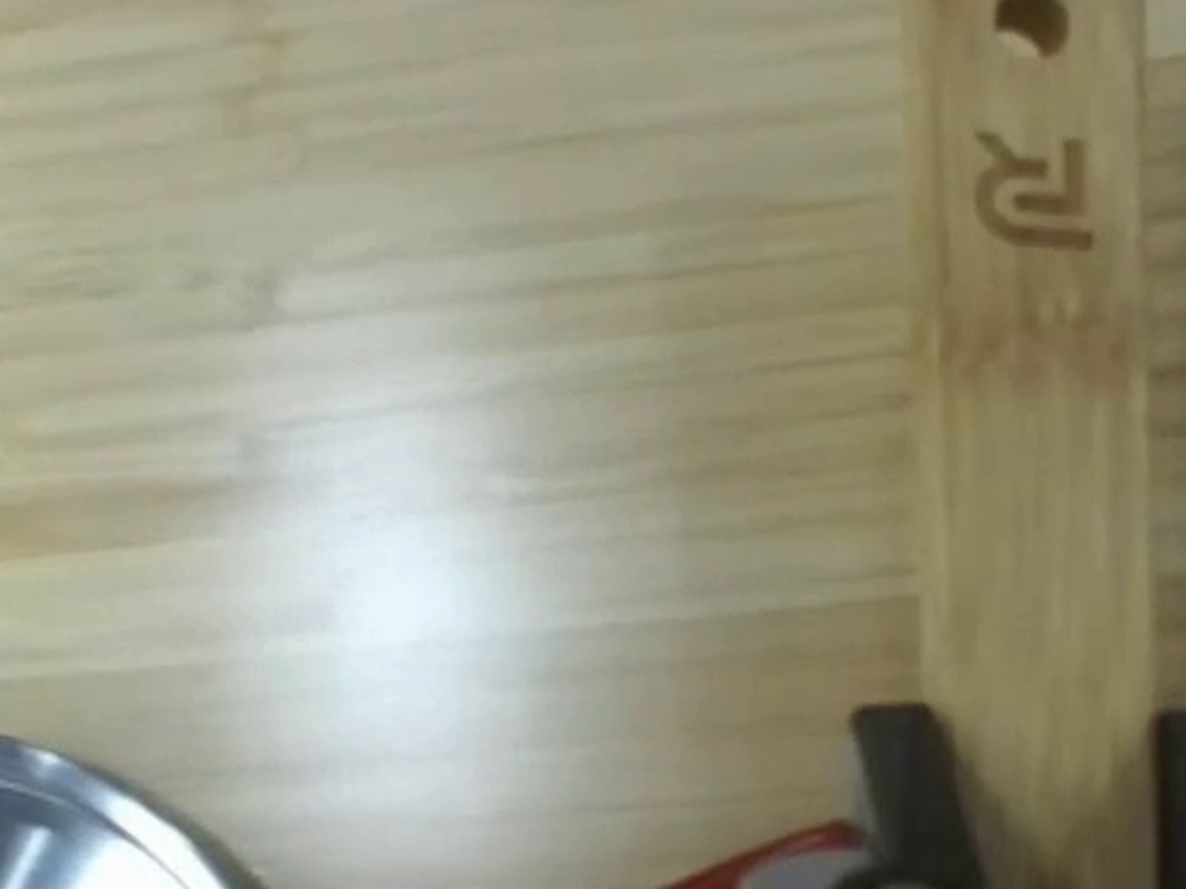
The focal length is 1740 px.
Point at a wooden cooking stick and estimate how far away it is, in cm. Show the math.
Position in the image: (1039, 683)
Opposite edges: (919, 528), (1150, 525)
Apparent size = √((1150 - 919)² + (528 - 525)²) = 231 px
Real size ≈ 2.1 cm
Distance from the camera = focal length × real size / apparent size = 1740 × 2.1 / 231 = 15.8 cm
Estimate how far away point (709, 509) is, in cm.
20.8
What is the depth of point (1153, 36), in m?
0.21
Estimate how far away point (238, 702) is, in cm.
21.3
